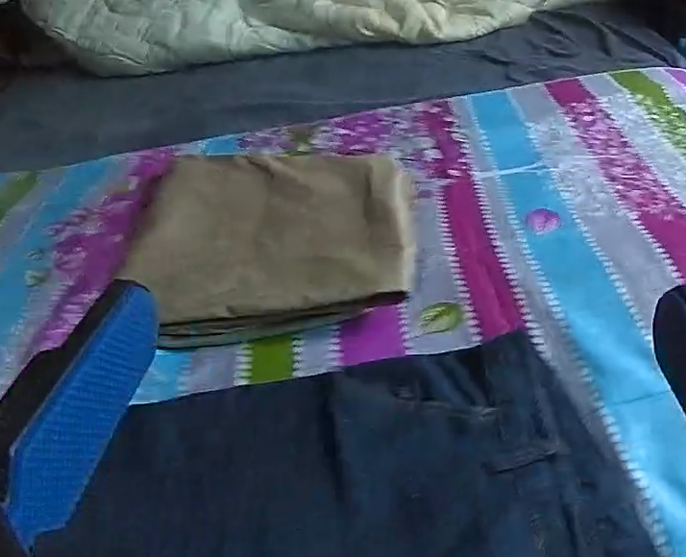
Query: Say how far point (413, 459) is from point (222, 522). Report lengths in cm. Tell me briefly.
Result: The Euclidean distance from point (413, 459) to point (222, 522) measures 12.6 cm.
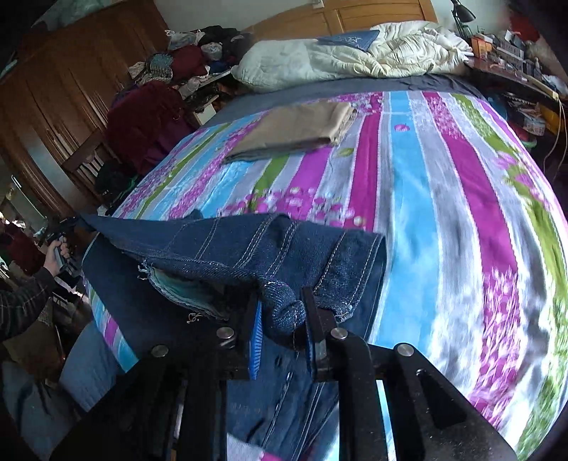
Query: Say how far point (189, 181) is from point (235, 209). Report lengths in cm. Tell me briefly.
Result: The Euclidean distance from point (189, 181) to point (235, 209) measures 27.5 cm.
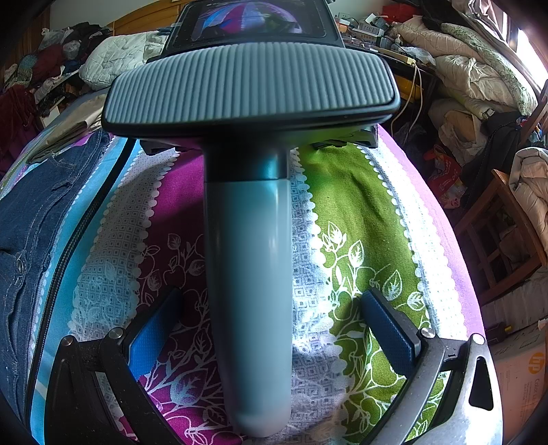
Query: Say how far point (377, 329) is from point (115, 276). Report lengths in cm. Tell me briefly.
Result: The Euclidean distance from point (377, 329) to point (115, 276) measures 15.6 cm.
